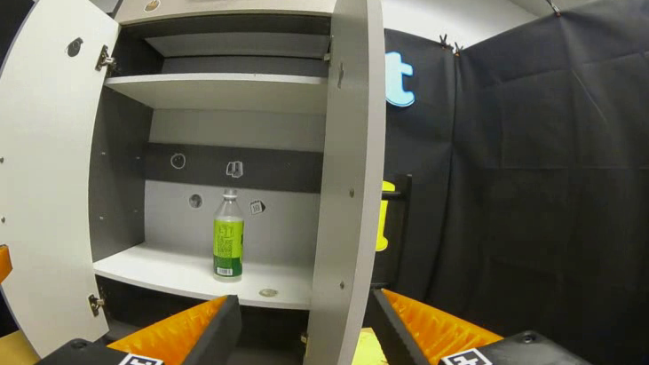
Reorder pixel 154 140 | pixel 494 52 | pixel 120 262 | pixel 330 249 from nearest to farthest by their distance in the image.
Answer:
pixel 330 249 < pixel 120 262 < pixel 154 140 < pixel 494 52

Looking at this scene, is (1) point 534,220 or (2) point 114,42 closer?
(2) point 114,42

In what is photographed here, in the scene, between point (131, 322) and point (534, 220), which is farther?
point (534, 220)

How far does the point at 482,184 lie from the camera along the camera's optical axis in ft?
3.55

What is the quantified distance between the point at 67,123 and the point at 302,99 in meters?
0.47

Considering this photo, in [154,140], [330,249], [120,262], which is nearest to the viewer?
[330,249]

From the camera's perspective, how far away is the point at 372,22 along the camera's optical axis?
220mm

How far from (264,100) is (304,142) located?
202 mm

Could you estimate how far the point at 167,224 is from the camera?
2.333 ft

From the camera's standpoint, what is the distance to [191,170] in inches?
28.46

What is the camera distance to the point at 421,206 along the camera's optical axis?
1249mm

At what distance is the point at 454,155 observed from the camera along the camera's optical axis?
1.27 metres

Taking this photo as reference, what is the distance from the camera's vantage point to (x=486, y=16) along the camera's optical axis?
2082 millimetres

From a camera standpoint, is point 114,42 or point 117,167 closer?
point 114,42

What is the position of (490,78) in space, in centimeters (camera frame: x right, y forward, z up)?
(76.8, 106.4, 51.9)

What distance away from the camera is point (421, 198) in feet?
4.09

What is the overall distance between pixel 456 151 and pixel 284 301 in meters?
1.13

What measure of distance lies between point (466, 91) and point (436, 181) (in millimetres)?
527

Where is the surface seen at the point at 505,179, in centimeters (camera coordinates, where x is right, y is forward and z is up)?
(71.1, 96.0, 0.3)

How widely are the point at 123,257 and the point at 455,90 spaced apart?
155.6 cm

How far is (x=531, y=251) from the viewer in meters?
0.78

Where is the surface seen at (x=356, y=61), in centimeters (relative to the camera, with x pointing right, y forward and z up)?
(3.4, 26.3, 13.7)

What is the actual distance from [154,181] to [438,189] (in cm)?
115.5
